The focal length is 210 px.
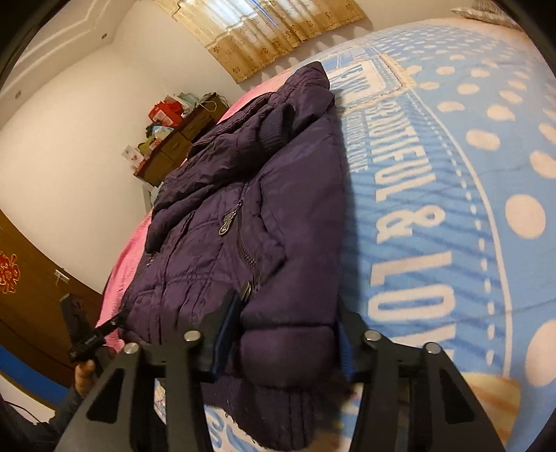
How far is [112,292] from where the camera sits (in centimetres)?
45.7

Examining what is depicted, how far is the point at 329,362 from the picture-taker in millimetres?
76

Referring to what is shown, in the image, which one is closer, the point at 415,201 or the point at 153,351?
the point at 153,351

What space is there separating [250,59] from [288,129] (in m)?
2.033

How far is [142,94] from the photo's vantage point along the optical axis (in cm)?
165.8

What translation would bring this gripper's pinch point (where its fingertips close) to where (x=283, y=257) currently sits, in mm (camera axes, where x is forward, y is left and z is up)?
(-17, -1, 27)

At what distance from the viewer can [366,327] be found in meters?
0.078

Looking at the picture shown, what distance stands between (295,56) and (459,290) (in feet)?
7.074

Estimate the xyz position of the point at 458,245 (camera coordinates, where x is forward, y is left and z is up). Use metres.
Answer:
(0.082, -0.091, -0.003)

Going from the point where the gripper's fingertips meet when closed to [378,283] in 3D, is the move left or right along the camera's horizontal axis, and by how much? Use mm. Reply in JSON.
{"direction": "right", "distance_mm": 51}

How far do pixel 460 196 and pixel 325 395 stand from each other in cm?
13.1

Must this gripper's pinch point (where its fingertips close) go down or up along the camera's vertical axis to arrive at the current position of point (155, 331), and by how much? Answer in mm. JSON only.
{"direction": "down", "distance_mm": 60}

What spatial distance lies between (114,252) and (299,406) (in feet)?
6.549

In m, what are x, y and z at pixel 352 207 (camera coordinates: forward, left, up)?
(0.142, -0.050, 0.022)

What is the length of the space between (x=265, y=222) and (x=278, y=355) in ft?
0.297

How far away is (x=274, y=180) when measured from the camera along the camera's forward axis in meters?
0.170

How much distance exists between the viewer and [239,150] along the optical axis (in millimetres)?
227

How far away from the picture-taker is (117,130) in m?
1.482

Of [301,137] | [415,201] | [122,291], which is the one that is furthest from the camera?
[122,291]

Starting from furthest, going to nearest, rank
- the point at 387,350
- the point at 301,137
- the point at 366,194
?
the point at 301,137 > the point at 366,194 > the point at 387,350

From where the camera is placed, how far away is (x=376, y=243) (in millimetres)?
116

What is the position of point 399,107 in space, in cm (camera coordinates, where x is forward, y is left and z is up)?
(17.0, -12.7, 13.9)

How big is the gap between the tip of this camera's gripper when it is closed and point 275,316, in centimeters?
4.2

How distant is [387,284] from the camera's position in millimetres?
99

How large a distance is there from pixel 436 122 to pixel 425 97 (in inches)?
2.39

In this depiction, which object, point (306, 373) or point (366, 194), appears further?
point (366, 194)

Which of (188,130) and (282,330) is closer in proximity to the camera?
(282,330)
